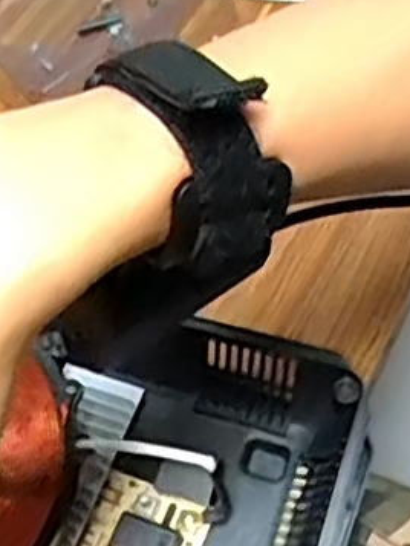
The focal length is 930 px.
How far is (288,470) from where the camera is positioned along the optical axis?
0.469 m

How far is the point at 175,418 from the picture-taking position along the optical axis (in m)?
0.493

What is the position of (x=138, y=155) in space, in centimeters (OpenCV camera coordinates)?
(-1.6, -2.9, 23.0)

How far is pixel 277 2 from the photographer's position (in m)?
0.673

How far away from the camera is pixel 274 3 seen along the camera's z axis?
0.675m

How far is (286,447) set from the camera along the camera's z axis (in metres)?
0.480

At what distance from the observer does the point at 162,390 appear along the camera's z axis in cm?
49.2

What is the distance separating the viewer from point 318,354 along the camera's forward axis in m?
0.458

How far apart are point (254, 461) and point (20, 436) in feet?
0.386

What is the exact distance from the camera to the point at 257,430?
0.481 metres

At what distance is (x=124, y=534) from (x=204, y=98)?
276mm

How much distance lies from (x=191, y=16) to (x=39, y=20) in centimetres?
11.4

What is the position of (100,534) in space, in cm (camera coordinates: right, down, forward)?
(-4.9, 12.3, 45.8)

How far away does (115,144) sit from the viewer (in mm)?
234

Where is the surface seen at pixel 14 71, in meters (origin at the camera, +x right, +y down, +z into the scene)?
(-0.130, -0.138, 0.636)
